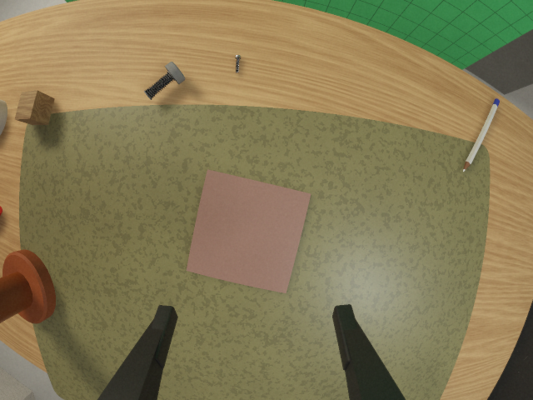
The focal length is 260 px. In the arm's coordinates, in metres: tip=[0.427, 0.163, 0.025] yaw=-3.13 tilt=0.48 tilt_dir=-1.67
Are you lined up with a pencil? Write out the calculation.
Pencil: pixel (481, 134)
Spot straight below the gripper: (253, 265)
Gap right in the image ≈ 0.271 m
Gap up in the image ≈ 0.129 m
Image right, in the arm's axes = (cos(yaw), sin(yaw)) = (cos(-3.13), sin(-3.13)) = (-1.000, -0.012)
Image up, in the arm's axes = (-sin(yaw), cos(yaw)) = (0.012, -1.000)
Move = gap right × image right + gap up × image up = 0.271 × (-1.000, -0.012) + 0.129 × (0.012, -1.000) = (-0.269, -0.132) m
New position = tip + move = (0.427, 0.163) + (-0.269, -0.132) = (0.158, 0.031) m
Distance to move = √((-0.269)² + (-0.132)²) = 0.300 m
Lined up (within 0.02 m)? 0.300 ≥ 0.02, so no
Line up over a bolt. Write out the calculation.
Bolt: pixel (170, 76)
Spot straight below the gripper: (253, 265)
Gap right in the image ≈ -0.071 m
Gap up in the image ≈ 0.171 m
Image right, in the arm's axes = (cos(yaw), sin(yaw)) = (cos(-3.13), sin(-3.13)) = (-1.000, -0.012)
Image up, in the arm's axes = (-sin(yaw), cos(yaw)) = (0.012, -1.000)
Move = gap right × image right + gap up × image up = -0.071 × (-1.000, -0.012) + 0.171 × (0.012, -1.000) = (0.073, -0.170) m
New position = tip + move = (0.427, 0.163) + (0.073, -0.170) = (0.500, -0.007) m
Distance to move = √(0.073² + (-0.170)²) = 0.185 m
Already lined up (within 0.02 m)? 0.185 ≥ 0.02, so no
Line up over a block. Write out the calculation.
Block: pixel (34, 107)
Spot straight below the gripper: (253, 265)
Gap right in the image ≈ -0.230 m
Gap up in the image ≈ 0.161 m
Image right, in the arm's axes = (cos(yaw), sin(yaw)) = (cos(-3.13), sin(-3.13)) = (-1.000, -0.012)
Image up, in the arm's axes = (-sin(yaw), cos(yaw)) = (0.012, -1.000)
Move = gap right × image right + gap up × image up = -0.230 × (-1.000, -0.012) + 0.161 × (0.012, -1.000) = (0.232, -0.158) m
New position = tip + move = (0.427, 0.163) + (0.232, -0.158) = (0.659, 0.005) m
Distance to move = √(0.232² + (-0.158)²) = 0.281 m
Already lined up (within 0.02 m)? 0.281 ≥ 0.02, so no
